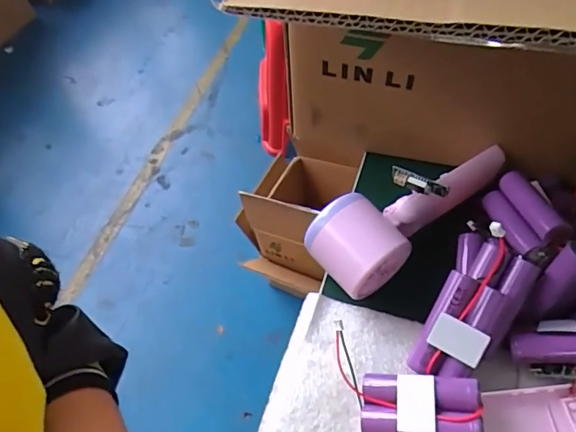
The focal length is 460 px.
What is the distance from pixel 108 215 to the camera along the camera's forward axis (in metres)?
1.25

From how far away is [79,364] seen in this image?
0.31m

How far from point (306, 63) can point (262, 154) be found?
106.2cm

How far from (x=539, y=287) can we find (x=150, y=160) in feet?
3.94

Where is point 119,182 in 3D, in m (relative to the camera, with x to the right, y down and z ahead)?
(-0.478, -0.096, 1.314)

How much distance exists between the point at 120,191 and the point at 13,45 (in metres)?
0.79

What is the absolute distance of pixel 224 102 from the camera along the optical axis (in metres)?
1.41

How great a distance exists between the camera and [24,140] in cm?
148.5

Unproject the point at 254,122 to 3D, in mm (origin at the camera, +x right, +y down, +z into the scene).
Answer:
(-103, -283, 1400)

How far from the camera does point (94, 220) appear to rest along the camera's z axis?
1260mm

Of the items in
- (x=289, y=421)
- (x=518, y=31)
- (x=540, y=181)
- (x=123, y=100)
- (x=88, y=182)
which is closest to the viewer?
(x=518, y=31)

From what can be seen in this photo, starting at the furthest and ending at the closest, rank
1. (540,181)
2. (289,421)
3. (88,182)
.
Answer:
(88,182) → (540,181) → (289,421)

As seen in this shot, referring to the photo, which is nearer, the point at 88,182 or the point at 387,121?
the point at 387,121

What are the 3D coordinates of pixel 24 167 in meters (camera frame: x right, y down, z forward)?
(-0.805, -0.148, 1.420)

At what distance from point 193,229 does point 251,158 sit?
320mm

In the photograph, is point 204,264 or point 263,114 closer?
point 204,264

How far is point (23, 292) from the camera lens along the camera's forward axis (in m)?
0.28

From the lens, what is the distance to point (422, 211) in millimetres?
325

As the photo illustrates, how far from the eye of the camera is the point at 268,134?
138.3 centimetres

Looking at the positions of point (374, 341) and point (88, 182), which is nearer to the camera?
point (374, 341)

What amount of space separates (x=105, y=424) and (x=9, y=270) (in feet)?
0.37

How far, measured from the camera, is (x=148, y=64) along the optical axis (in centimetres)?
146.4

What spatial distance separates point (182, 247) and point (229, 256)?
0.415ft
